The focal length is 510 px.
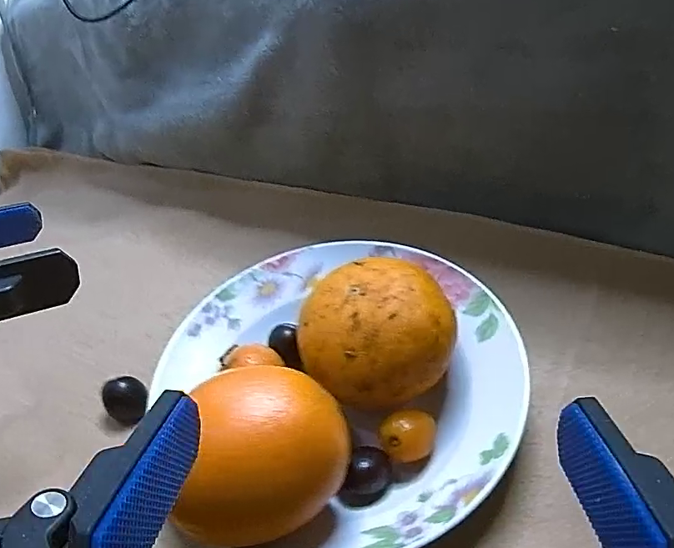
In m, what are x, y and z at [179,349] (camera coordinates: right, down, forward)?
(-0.082, 0.039, 0.257)

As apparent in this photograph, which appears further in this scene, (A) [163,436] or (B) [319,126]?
(B) [319,126]

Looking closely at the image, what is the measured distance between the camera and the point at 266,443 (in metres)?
0.158

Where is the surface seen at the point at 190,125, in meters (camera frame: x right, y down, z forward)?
(-0.105, -0.104, 0.344)

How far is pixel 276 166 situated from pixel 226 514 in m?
0.241

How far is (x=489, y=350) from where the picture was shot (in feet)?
0.752

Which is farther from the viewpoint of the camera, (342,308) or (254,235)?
(254,235)

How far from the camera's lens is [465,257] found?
0.292 meters

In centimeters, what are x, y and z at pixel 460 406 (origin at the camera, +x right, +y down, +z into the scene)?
(5.5, 6.0, 22.3)

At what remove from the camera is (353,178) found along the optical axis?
1.052 feet

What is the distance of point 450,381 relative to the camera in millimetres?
235

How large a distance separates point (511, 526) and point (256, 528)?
10.6 centimetres

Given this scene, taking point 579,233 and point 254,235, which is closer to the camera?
point 579,233

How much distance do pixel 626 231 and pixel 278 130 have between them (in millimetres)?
219

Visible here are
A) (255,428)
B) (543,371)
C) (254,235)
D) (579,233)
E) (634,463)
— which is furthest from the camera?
(254,235)

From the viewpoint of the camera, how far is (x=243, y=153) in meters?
0.345

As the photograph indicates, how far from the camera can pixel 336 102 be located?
0.931 feet

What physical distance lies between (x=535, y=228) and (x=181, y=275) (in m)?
0.231

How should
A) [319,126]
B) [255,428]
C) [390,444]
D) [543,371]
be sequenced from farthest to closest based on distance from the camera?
[319,126] → [543,371] → [390,444] → [255,428]

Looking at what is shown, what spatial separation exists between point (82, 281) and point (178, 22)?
7.92 inches

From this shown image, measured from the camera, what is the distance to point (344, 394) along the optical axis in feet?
0.703

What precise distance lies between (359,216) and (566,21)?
176 mm

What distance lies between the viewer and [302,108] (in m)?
0.296
